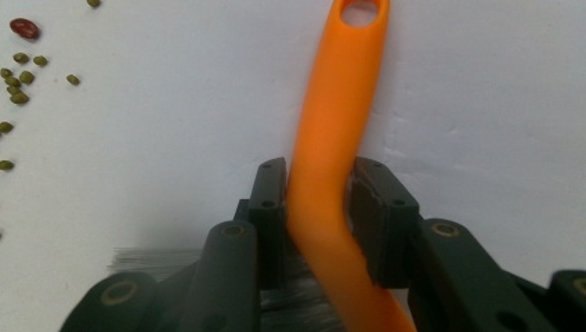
**Which has the larger distance to the camera, point (166, 183) or the orange handle at pixel (339, 89)? Answer in a sentence.**
Comparing the orange handle at pixel (339, 89) and point (166, 183), the more distant object is point (166, 183).

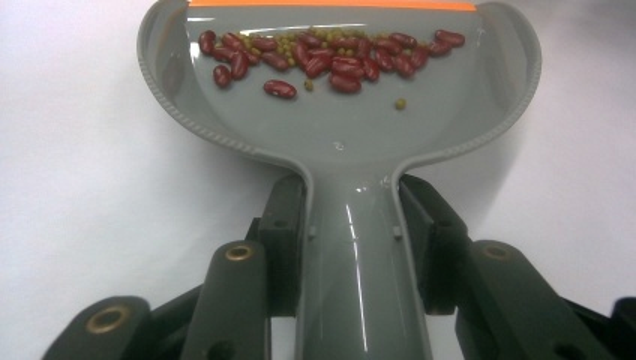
**Which has the larger distance to the camera, the beans at pixel (330, 57) or point (369, 281)? Answer in a sentence.**
Comparing point (369, 281) and the beans at pixel (330, 57), the more distant object is the beans at pixel (330, 57).

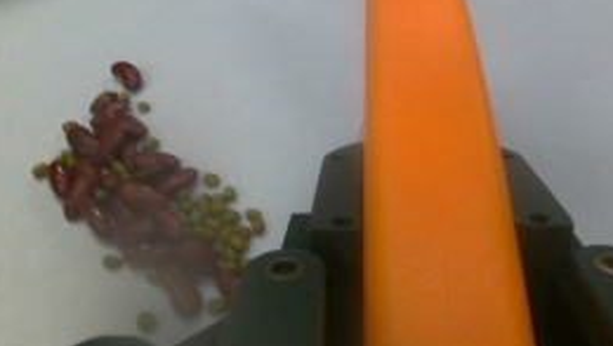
**Which has the larger distance to the camera, point (475, 227) or point (354, 123)? Answer in a sentence.**
Comparing point (354, 123) and point (475, 227), the more distant object is point (354, 123).

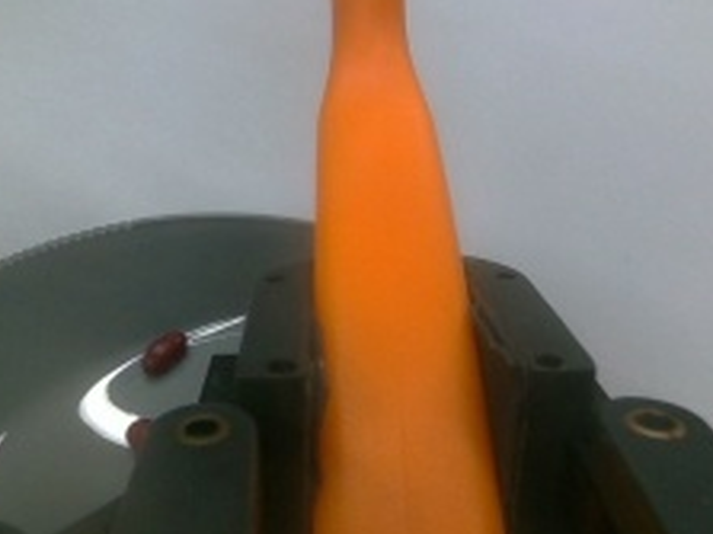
**Which has the larger distance to the camera, point (605, 219) or point (417, 522)? Answer in a sentence.**
Comparing point (417, 522) and point (605, 219), the more distant object is point (605, 219).

